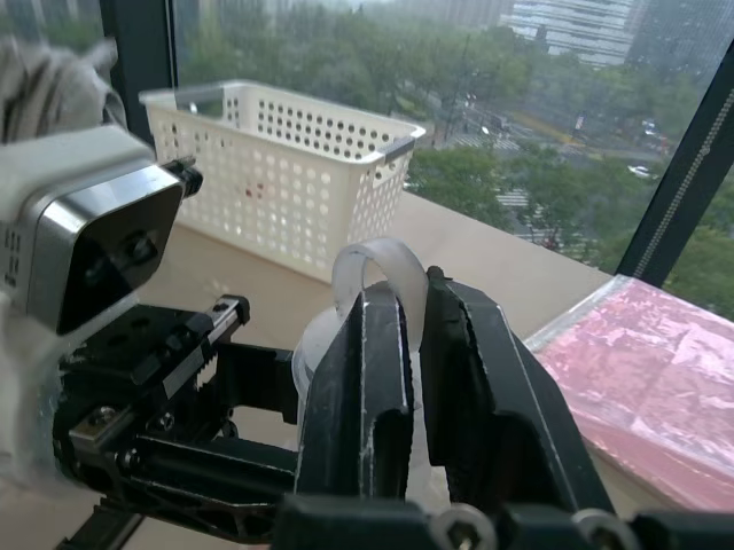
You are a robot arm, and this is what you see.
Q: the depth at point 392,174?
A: About 47.2 cm
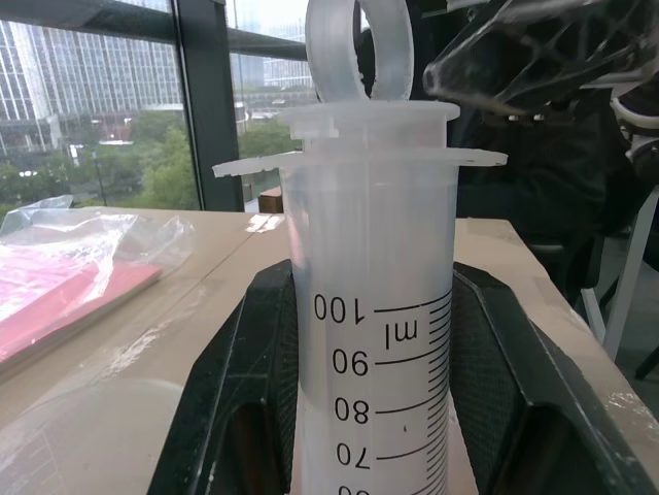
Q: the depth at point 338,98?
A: About 8.0 cm
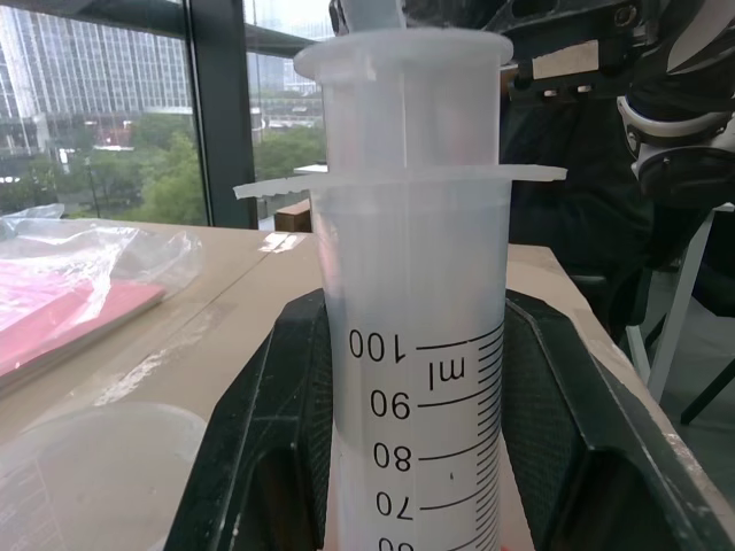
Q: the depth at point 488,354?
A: About 7.9 cm
